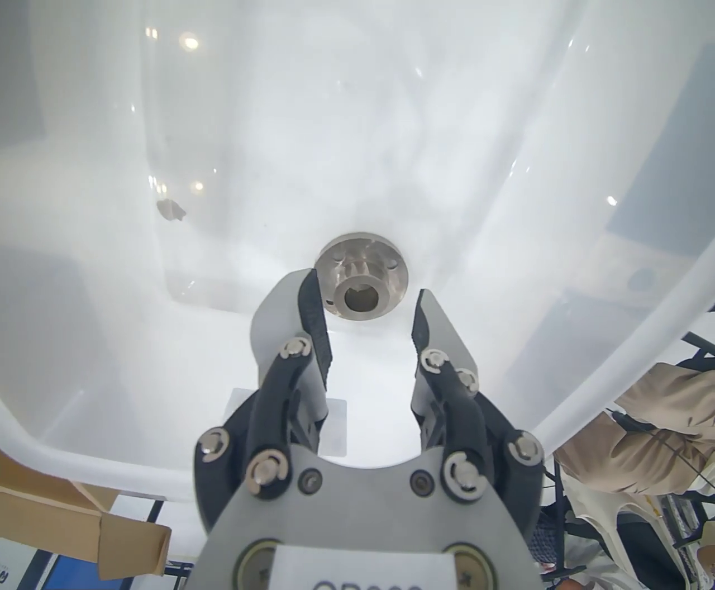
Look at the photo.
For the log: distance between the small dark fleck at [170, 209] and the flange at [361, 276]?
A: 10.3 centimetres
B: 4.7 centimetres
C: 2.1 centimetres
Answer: A: 10.3 centimetres
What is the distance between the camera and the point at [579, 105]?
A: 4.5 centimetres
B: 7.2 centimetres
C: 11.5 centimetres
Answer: C: 11.5 centimetres
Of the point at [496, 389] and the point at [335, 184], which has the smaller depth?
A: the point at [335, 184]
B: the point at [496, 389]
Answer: A: the point at [335, 184]
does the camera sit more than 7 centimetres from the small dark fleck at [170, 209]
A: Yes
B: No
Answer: A: Yes
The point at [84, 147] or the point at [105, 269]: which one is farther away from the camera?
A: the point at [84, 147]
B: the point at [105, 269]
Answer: B: the point at [105, 269]
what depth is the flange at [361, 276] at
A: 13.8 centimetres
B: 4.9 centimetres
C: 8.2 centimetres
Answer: A: 13.8 centimetres
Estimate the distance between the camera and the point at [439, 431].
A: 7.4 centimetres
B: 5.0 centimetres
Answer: A: 7.4 centimetres
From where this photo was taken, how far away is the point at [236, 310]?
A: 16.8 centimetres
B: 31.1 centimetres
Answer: A: 16.8 centimetres
